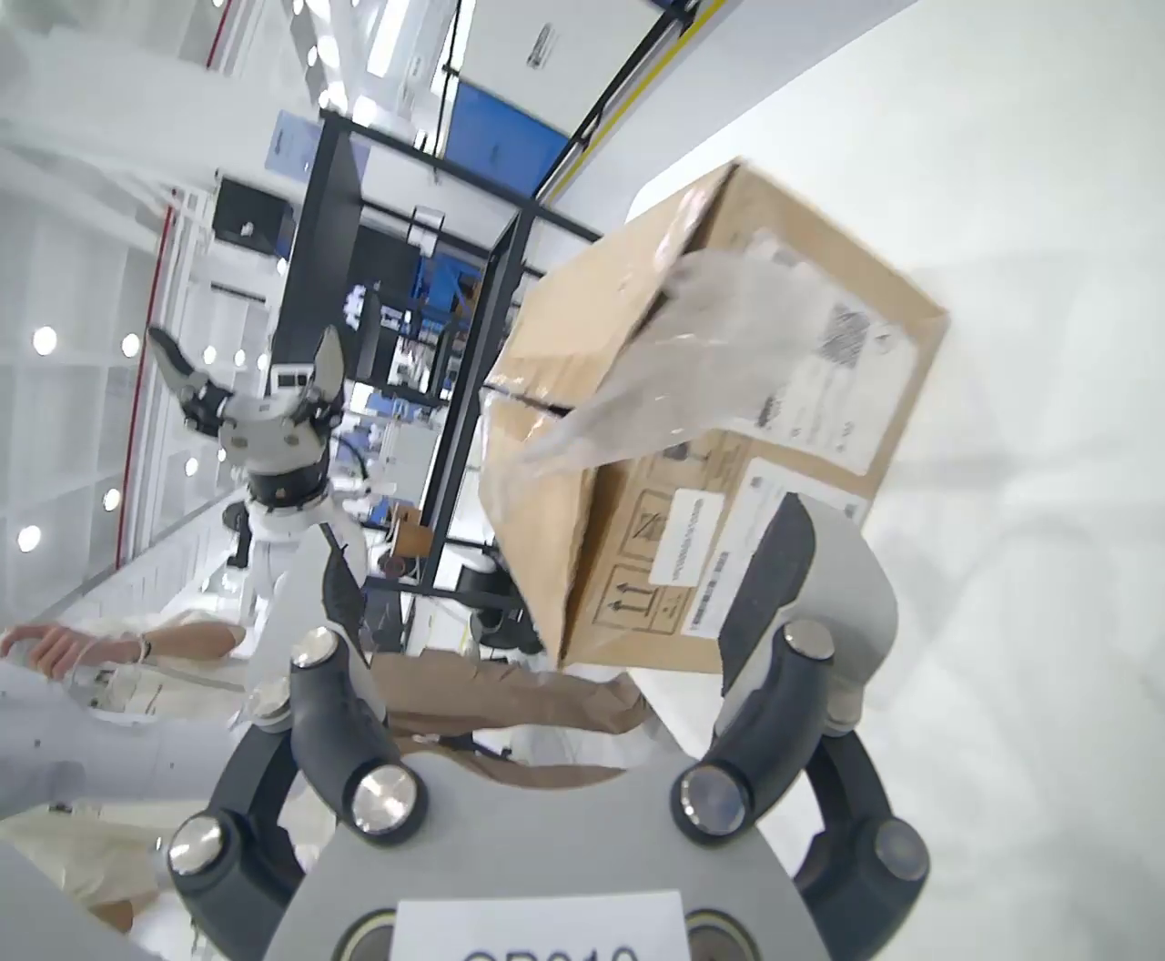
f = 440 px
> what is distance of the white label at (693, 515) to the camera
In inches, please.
8.4 inches
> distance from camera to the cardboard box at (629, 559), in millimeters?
209 millimeters
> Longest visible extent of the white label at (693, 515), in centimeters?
5.0 centimeters
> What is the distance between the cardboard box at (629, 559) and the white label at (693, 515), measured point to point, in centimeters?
3.8 centimeters
